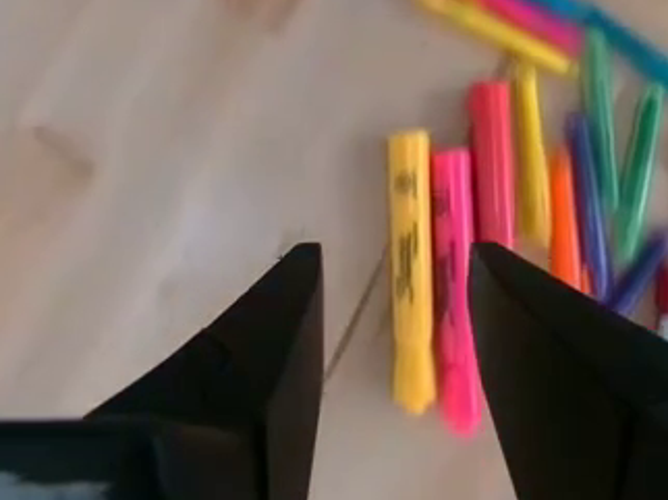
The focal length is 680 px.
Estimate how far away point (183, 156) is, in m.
0.30
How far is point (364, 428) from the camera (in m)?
0.29
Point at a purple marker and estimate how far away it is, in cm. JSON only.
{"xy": [577, 127], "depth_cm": 31.8}
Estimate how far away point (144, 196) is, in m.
0.30
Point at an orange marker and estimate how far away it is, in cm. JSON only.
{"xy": [563, 202], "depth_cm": 30.8}
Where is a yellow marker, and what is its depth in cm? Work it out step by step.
Location: (411, 146)
Edge pixels: (408, 131), (414, 413)
Size in the image = sqrt((414 - 408)^2 + (413 - 131)^2) = 282 px
Physical size: about 12.1 cm
Distance = focal length * physical size / size in the image = 680 * 12.1 / 282 = 29.2 cm
